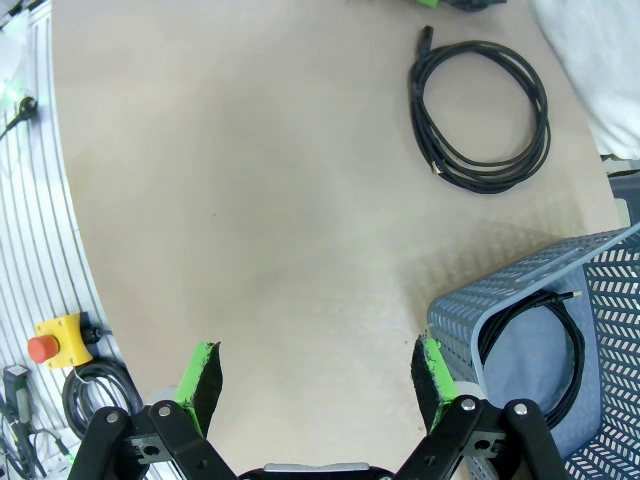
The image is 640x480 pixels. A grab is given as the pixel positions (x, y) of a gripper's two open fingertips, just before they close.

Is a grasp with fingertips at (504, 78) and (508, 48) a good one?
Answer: Yes

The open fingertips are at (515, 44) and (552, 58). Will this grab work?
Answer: No

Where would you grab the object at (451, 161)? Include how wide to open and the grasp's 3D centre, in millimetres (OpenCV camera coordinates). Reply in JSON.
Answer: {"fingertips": [[494, 73], [499, 41]], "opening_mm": 50, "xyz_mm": [199, -215, 333]}

